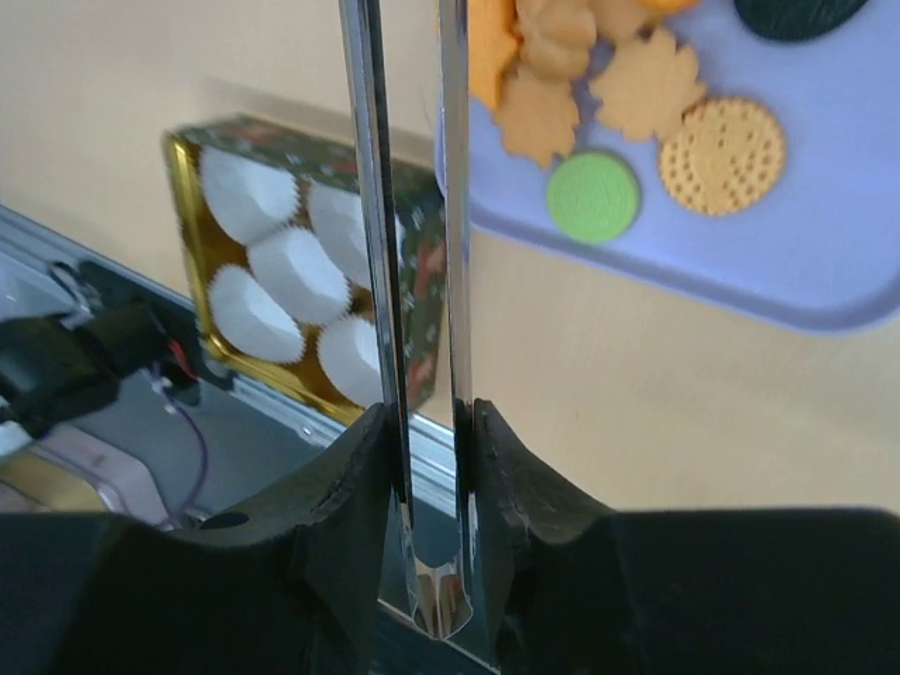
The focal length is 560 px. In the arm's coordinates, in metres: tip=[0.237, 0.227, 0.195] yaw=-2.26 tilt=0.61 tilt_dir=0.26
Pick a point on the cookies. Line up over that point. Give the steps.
Cookies: at (640, 85)
Where the gripper would land: (602, 237)
Offset right in the picture ≈ 0.010 m
Offset up in the picture ≈ 0.068 m
Picture right, in the arm's axes = (cos(yaw), sin(yaw)) = (cos(-2.26), sin(-2.26)) = (-0.636, -0.772)
Picture up, in the arm's axes = (-sin(yaw), cos(yaw)) = (0.772, -0.636)
Move = offset right · picture right + offset up · picture up = 0.010 · (-0.636, -0.772) + 0.068 · (0.772, -0.636) = (0.046, -0.051) m
New position = tip + move = (0.237, 0.227) + (0.046, -0.051) = (0.283, 0.176) m
Length of the move = √(0.046² + (-0.051)²) = 0.069 m
Lined up before moving (within 0.02 m)? 0.069 ≥ 0.02, so no
